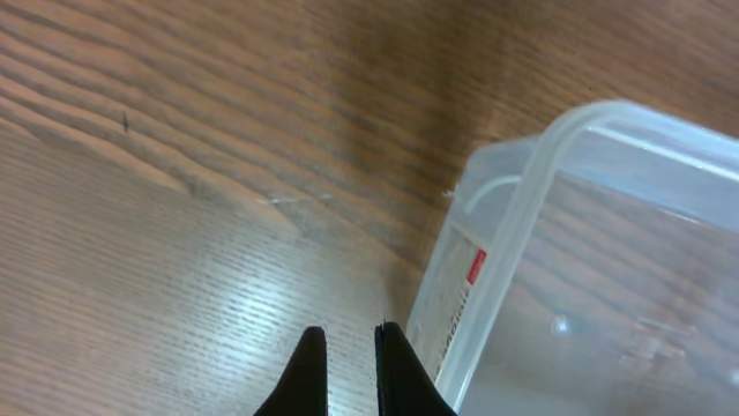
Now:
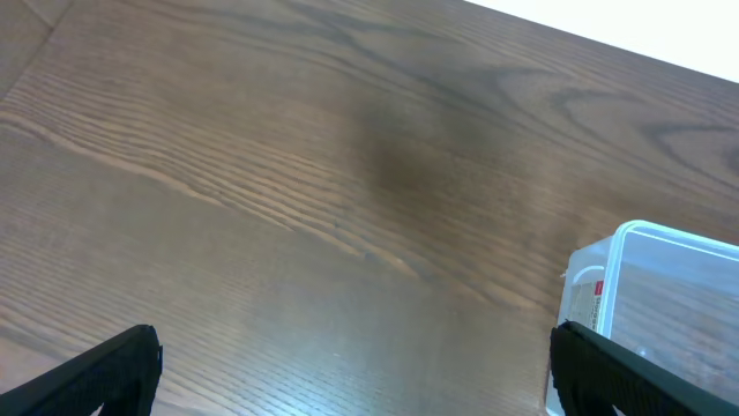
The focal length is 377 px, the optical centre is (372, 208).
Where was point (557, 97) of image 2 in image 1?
out of view
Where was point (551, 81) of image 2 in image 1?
out of view
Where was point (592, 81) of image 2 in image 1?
out of view
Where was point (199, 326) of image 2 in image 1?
out of view
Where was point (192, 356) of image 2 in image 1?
out of view
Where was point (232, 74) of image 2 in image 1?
out of view
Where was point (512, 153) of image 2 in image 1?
out of view
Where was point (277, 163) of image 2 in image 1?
out of view
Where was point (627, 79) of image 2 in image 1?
out of view
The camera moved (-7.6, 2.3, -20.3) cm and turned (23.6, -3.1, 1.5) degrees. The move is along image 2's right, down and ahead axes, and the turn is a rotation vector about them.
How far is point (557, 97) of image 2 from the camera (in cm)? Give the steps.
In image 1: out of view, so can't triangulate
Estimated depth ~ 44.0 cm
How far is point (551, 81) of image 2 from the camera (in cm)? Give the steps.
In image 1: out of view, so can't triangulate
Estimated depth ~ 44.6 cm
